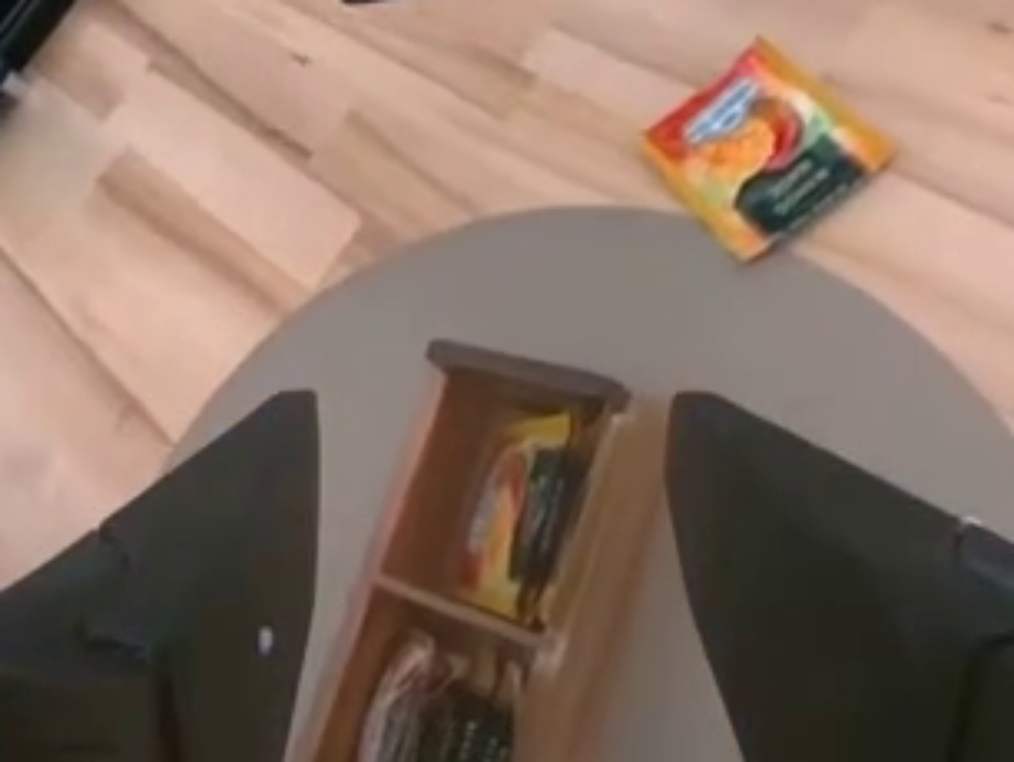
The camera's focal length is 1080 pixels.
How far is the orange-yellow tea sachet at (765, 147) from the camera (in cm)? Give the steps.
Actual size ≈ 6.5 cm
Edge pixels: (693, 207), (829, 96)
Size in the image = √((829 - 693)² + (207 - 96)²) = 176 px
Distance = focal length · actual size / size in the image = 1080 · 6.5 / 176 = 39.9 cm
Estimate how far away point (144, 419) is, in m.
0.51
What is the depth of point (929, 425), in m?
0.34
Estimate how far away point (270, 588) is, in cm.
7.9
